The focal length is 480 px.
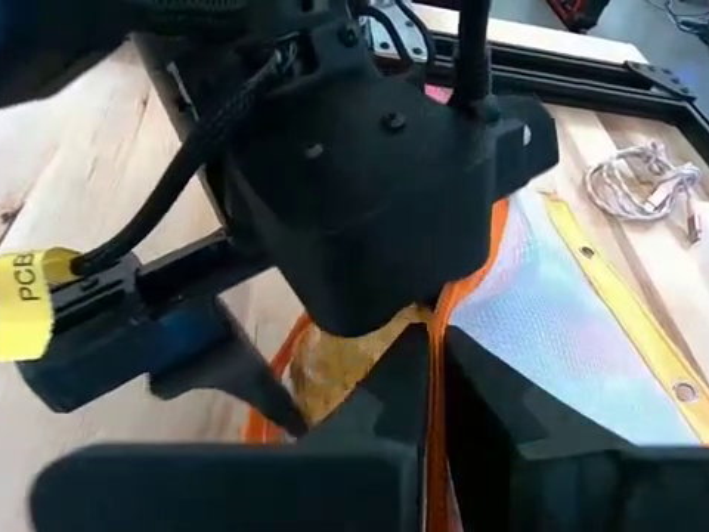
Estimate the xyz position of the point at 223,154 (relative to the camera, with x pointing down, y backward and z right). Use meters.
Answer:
(-0.027, -0.116, -0.031)

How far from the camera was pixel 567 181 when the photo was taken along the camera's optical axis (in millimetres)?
379

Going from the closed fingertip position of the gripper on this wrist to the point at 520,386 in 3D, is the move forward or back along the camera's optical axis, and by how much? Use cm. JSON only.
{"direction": "back", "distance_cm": 3.6}

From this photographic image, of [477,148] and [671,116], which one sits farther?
[671,116]

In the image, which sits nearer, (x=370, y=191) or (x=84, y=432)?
(x=370, y=191)

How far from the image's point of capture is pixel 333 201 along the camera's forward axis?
0.10 metres

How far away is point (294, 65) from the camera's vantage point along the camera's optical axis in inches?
4.90

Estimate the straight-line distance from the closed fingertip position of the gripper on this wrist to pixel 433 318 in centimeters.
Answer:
0.8

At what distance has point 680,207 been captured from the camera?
370 millimetres

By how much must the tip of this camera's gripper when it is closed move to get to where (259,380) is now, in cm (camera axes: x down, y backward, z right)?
(1.9, -5.1, -4.9)

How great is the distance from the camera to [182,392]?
0.470 feet

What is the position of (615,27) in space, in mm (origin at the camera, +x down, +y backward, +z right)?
(-1514, -2882, 1654)

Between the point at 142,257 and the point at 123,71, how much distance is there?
0.19 meters

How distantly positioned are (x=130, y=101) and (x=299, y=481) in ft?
1.24

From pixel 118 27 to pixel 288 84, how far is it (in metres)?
0.05

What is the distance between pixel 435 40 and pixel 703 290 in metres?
0.33

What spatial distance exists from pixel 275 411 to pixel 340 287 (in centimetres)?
8.9

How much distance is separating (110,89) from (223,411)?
0.27 metres

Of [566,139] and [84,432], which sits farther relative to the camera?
[566,139]

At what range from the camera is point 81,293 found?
0.435 feet

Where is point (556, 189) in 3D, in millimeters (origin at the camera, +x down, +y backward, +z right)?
(-61, -369, 161)

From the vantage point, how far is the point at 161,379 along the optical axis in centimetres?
13.9

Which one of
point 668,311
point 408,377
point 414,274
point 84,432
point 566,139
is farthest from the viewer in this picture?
point 566,139

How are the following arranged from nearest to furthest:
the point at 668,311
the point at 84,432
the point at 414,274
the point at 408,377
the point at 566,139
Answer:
the point at 408,377 < the point at 414,274 < the point at 84,432 < the point at 668,311 < the point at 566,139

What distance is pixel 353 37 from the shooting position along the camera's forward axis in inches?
5.08

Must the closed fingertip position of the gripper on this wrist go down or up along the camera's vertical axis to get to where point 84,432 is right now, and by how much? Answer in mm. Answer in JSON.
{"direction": "down", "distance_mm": 51}

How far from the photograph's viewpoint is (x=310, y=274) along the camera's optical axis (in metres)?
0.10
